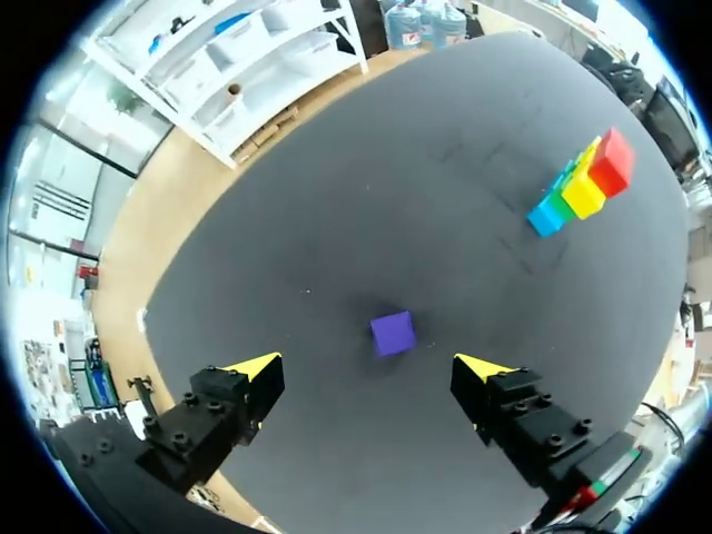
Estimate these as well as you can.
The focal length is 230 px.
the purple cube aperture needed: 3 centimetres
estimated depth of the purple cube: 18 centimetres
